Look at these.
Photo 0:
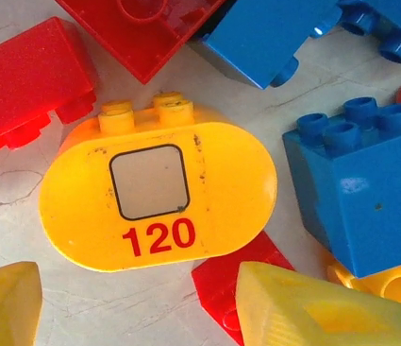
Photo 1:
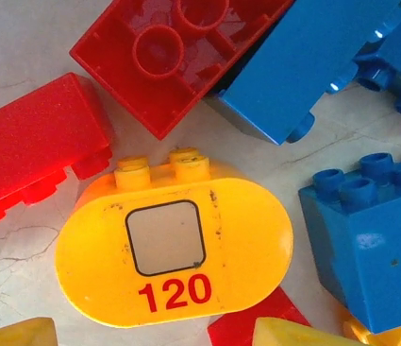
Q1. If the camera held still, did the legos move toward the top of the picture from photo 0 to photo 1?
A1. no

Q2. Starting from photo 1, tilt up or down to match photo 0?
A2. down

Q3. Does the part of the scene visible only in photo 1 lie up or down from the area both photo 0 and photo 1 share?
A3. up

